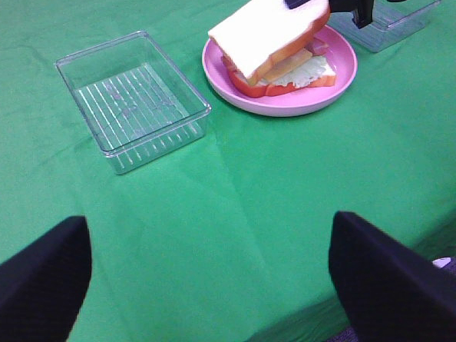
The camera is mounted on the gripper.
* **gripper move to the sandwich (L/R, U/D, F/B):** Right: 8.4 cm, up: 0.4 cm, forward: 36.2 cm
* **the pink plate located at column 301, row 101 lateral position vs fingertips:** Right: 12.8 cm
* **end effector approach offset of the pink plate:** 38.4 cm
